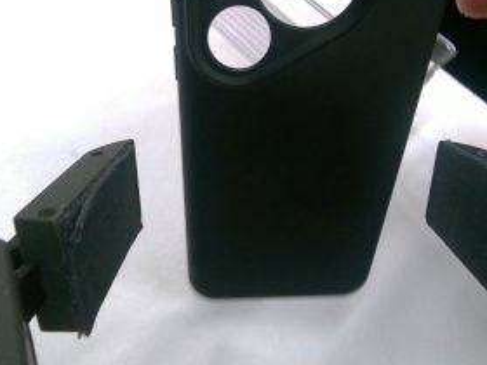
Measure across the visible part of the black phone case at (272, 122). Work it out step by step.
Actual span: about 7.2 cm
Edges: (181, 122), (411, 122)
Apparent span = 411 - 181 = 230 px
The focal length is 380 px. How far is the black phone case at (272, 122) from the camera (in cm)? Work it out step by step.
Depth = focal length * actual span / apparent span = 380 * 7.2 / 230 = 11.9 cm
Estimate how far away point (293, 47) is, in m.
0.105
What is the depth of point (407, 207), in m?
0.270
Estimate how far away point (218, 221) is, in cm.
12.8
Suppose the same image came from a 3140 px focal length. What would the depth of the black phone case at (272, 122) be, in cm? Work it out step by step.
Depth = focal length * actual span / apparent span = 3140 * 7.2 / 230 = 98.3 cm
